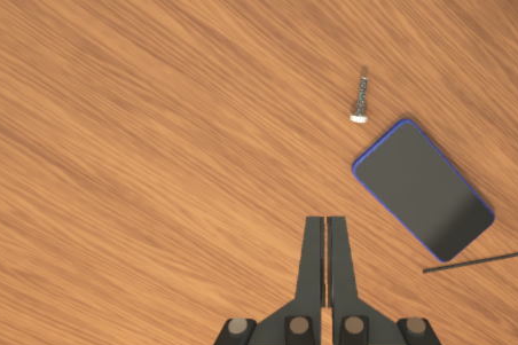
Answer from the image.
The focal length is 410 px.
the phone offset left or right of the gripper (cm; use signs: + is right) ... 9.0
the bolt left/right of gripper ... right
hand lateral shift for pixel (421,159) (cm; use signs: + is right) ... 8.6
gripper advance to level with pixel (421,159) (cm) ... 19.7
